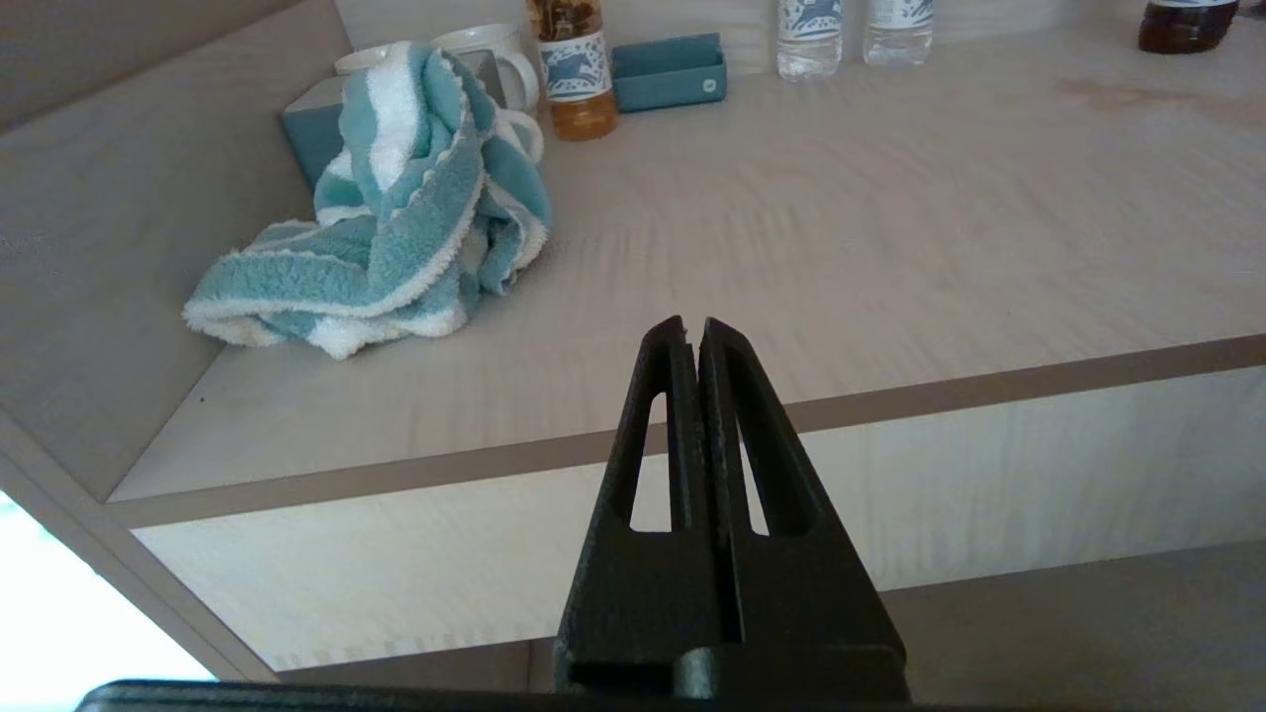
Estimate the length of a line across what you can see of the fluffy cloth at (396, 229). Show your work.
Actual span ≈ 17.5 cm
Opposite edges: (312, 343), (492, 101)
Span in the image = √((492 − 312)² + (343 − 101)²) = 302 px
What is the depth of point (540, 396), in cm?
33.2
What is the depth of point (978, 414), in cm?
29.4
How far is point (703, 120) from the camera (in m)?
0.619
